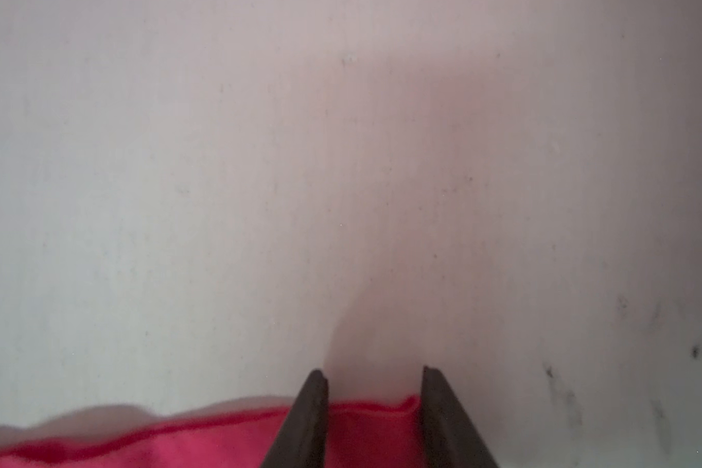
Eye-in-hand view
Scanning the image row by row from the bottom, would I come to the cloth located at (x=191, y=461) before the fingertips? yes
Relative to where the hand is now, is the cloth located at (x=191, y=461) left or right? left
